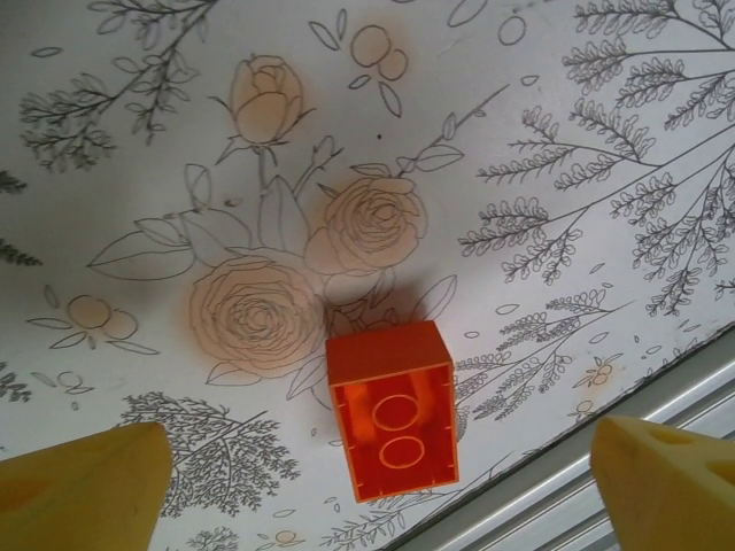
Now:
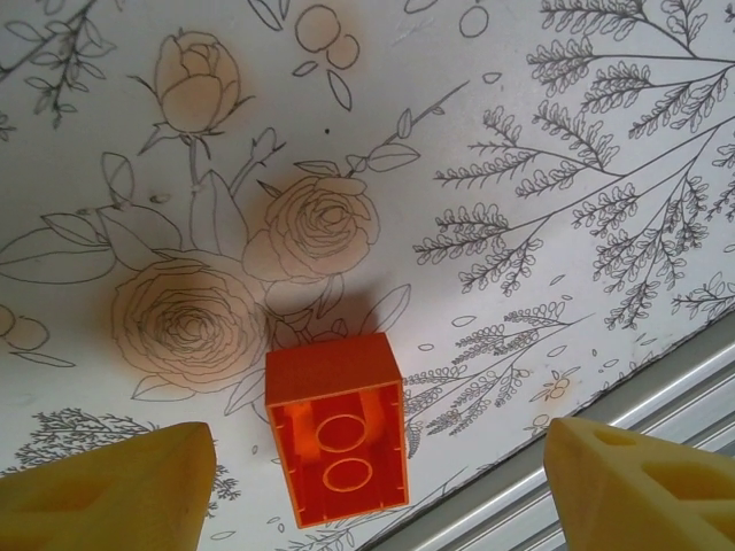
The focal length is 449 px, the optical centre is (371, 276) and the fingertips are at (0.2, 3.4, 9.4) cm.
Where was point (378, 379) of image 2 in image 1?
[429, 361]
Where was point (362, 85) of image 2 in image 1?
[410, 94]
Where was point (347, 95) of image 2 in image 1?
[397, 104]
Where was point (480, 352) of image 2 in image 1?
[523, 339]
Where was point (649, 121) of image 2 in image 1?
[684, 112]
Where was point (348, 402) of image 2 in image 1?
[402, 383]
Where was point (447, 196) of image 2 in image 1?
[489, 192]
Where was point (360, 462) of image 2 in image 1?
[413, 440]
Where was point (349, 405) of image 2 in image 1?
[403, 386]
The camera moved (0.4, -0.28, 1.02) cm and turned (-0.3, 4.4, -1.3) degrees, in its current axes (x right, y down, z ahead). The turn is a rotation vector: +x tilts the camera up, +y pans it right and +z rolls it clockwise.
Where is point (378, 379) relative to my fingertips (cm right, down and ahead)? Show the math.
In image 1: (429, 361)
Lens distortion: small
Corrected for the turn = (429, 361) rotated by (0.3, -4.4, 1.3) degrees = (392, 359)
Shift in y = 359 - 379 = -20 px
Pixels from centre = 359 - 276 = 83 px
Depth = (focal length * move down - pixels from centre * move ahead) / shift = (449 * (-0.28) - 83 * 1.02) / (-20) = (-125.72 - 84.66) / (-20) = -210.38 / (-20) = 10.5 cm
Right of the camera = (x - centre x) * depth / focal length = (378 - 371) * 10.5 / 449 = 0.2 cm
Down from the camera = (y - centre y) * depth / focal length = (379 - 276) * 10.5 / 449 = 2.4 cm
Offset = (right, down, depth) - fingertips = (0.2, 2.4, 10.5) - (0.2, 3.4, 9.4) = (0.0, -1.0, 1.1) cm
Between the fingers? no
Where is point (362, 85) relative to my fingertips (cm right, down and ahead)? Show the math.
In image 1: (410, 94)
Lens distortion: small
Corrected for the turn = (410, 94) rotated by (0.3, -4.4, 1.3) degrees = (380, 93)
Shift in x = 380 - 362 = 18 px
Pixels from centre = 380 - 371 = 9 px
Depth = (focal length * move right - pixels from centre * move ahead) / shift = (449 * 0.4 - 9 * 1.02) / 18 = (179.6 - 9.18) / 18 = 170.42 / 18 = 9.5 cm
Right of the camera = (x - centre x) * depth / focal length = (362 - 371) * 9.5 / 449 = -0.2 cm
Down from the camera = (y - centre y) * depth / focal length = (85 - 276) * 9.5 / 449 = -4.0 cm
Offset = (right, down, depth) - fingertips = (-0.2, -4.0, 9.5) - (0.2, 3.4, 9.4) = (-0.4, -7.4, 0.1) cm
Between the fingers? no
